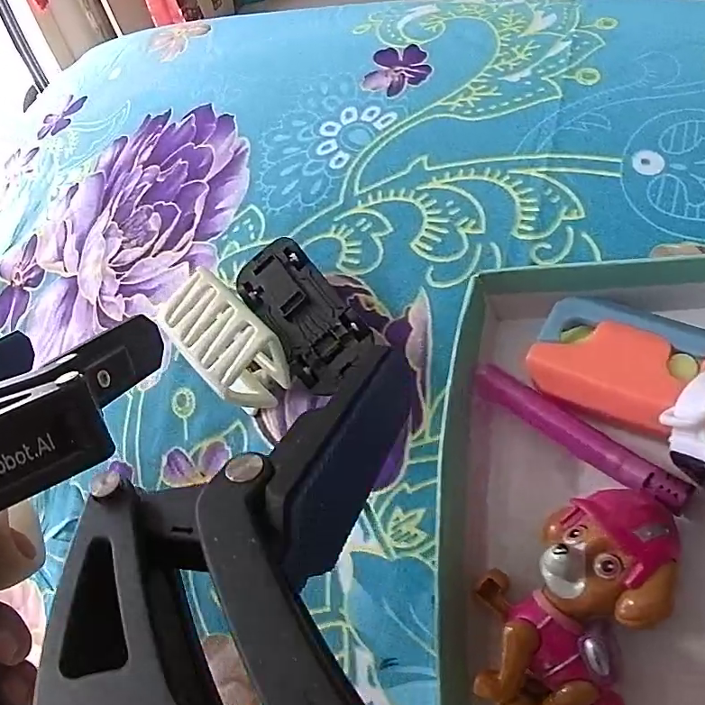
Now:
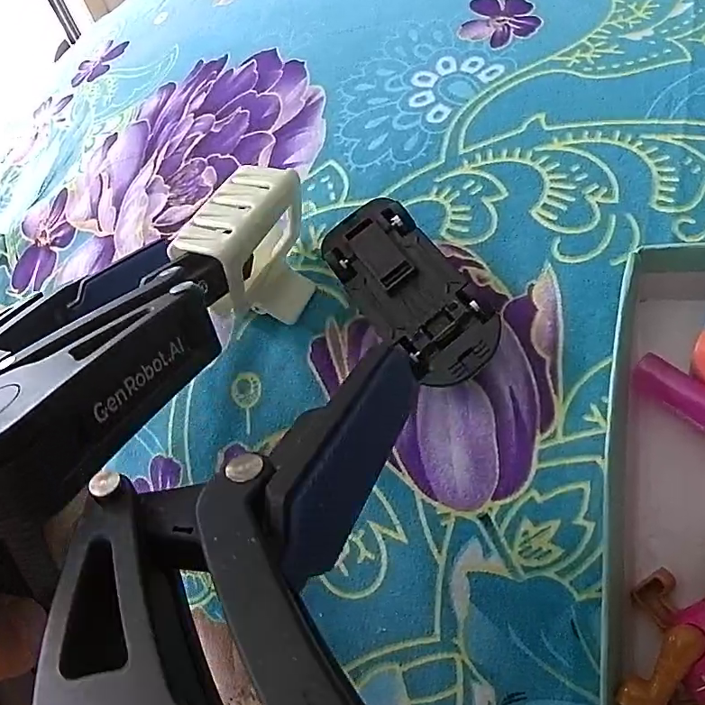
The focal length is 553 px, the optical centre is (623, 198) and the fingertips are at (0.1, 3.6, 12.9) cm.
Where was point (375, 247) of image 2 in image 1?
[276, 280]
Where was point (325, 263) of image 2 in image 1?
[238, 295]
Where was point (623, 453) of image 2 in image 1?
[464, 453]
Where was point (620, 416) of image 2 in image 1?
[459, 421]
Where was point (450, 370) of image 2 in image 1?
[333, 382]
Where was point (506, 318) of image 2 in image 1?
[386, 337]
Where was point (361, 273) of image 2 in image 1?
[266, 302]
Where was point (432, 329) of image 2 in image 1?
[320, 348]
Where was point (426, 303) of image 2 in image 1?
[316, 326]
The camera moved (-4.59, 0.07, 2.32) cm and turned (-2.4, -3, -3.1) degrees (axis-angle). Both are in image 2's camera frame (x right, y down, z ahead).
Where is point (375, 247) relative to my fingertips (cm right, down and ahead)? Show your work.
In image 1: (276, 280)
Lens distortion: too large to triangulate
Depth ≈ 17.1 cm
Right of the camera ≈ -8.3 cm
Down from the camera ≈ 1.6 cm
From the fingertips = (right, down, depth) − fingertips = (-8.3, 1.6, 17.1) − (0.1, 3.6, 12.9) = (-8.4, -2.0, 4.2) cm
If I closed now, would that point be between the fingertips? no
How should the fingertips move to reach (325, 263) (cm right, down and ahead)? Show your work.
In image 1: (238, 295)
Lens distortion: too large to triangulate
Depth ≈ 19.2 cm
Right of the camera ≈ -11.6 cm
Down from the camera ≈ 2.5 cm
From the fingertips = (right, down, depth) − fingertips = (-11.6, 2.5, 19.2) − (0.1, 3.6, 12.9) = (-11.7, -1.1, 6.3) cm
If I closed now, would that point be between the fingertips? no
